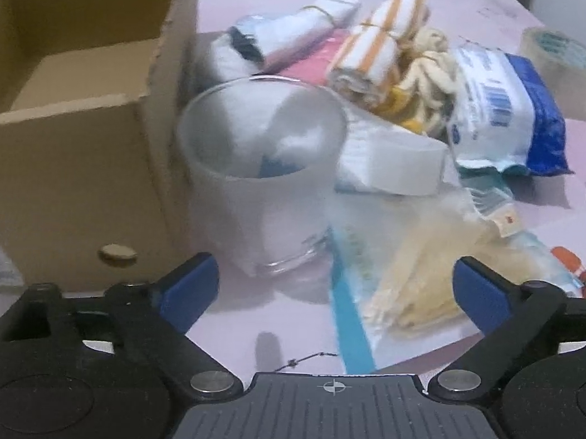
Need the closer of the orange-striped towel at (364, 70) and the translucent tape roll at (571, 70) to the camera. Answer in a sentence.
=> Between the orange-striped towel at (364, 70) and the translucent tape roll at (571, 70), the one that comes first in depth is the orange-striped towel.
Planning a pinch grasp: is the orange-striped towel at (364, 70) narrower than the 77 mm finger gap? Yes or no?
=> Yes.
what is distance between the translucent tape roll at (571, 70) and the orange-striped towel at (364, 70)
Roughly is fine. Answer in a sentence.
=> Measured point to point, the translucent tape roll at (571, 70) and the orange-striped towel at (364, 70) are 208 mm apart.
